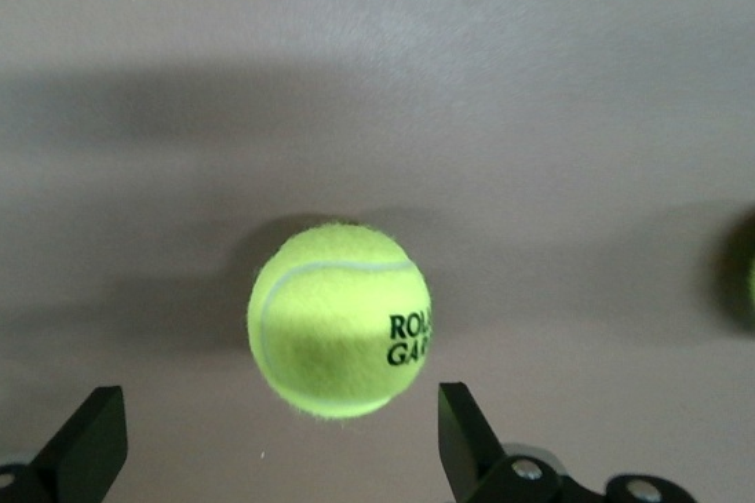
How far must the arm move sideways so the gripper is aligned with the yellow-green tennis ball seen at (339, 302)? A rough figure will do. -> Maybe 0.02 meters right.
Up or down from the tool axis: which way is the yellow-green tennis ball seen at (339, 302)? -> Shift up.
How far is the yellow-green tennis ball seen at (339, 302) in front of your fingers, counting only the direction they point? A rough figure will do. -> About 0.01 meters, forward only.
